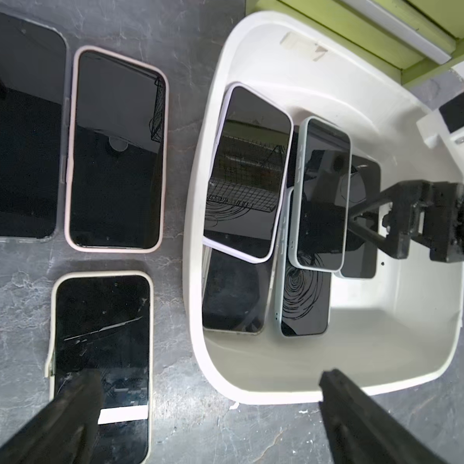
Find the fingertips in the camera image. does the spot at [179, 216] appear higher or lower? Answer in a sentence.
The spot at [179, 216] is higher in the camera image.

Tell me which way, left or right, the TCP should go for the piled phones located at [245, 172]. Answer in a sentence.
In this image, the piled phones located at [245, 172] sits on the gripper's right.

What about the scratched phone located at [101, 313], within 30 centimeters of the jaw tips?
Yes

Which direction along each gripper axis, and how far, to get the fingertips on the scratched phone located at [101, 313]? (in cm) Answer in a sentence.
The TCP reaches the scratched phone located at [101, 313] after a tool-frame translation of 8.5 centimeters left, 5.7 centimeters down and 9.4 centimeters forward.

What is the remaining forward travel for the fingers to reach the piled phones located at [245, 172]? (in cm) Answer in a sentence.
The along-axis distance from the fingertips to the piled phones located at [245, 172] works out to 17.1 centimeters.

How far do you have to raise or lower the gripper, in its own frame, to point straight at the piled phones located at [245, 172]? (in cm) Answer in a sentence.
For the arm to point straight at the piled phones located at [245, 172], its up/down shift in the tool frame is 2.9 centimeters up.

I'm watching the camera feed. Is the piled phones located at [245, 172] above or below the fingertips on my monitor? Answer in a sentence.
The piled phones located at [245, 172] appears above the fingertips in the photo.

